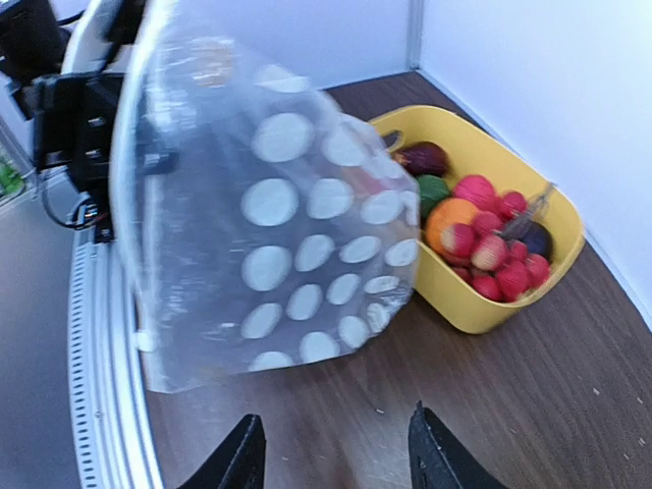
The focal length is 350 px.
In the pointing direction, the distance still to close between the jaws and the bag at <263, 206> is five inches.
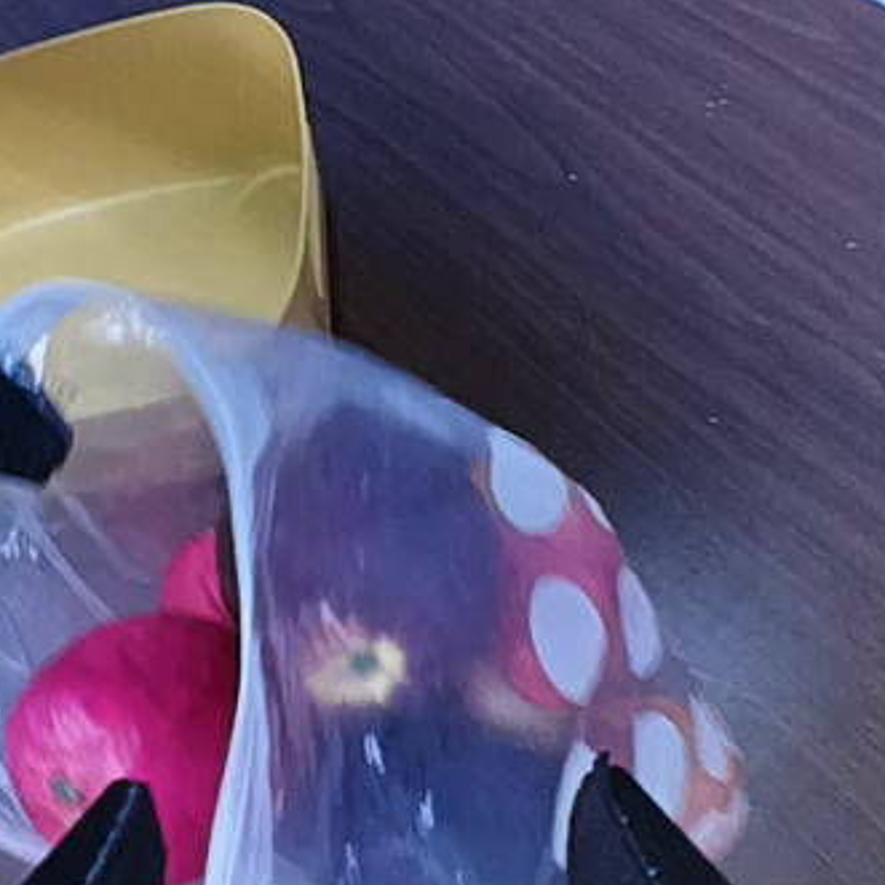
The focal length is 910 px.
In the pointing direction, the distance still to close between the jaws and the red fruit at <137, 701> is three inches.
